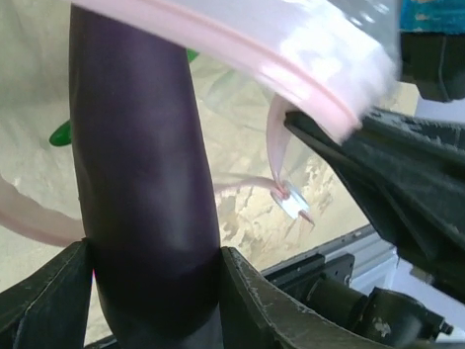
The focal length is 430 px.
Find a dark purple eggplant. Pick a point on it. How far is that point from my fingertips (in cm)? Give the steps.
Where the fingertips would meet: pixel (156, 251), depth ≈ 14.8 cm
Dark purple eggplant: pixel (149, 218), depth ≈ 12.6 cm
Forward = object depth - fingertip depth = 12.6 - 14.8 = -2.2 cm
Right of the fingertips ≈ -0.1 cm
Down from the fingertips ≈ -1.4 cm
Distance = sqrt(forward^2 + right^2 + down^2) = sqrt((-2.2)^2 + (-0.1)^2 + (-1.4)^2) = 2.6 cm
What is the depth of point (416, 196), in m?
0.14
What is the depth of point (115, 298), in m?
0.14
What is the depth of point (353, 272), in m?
0.63
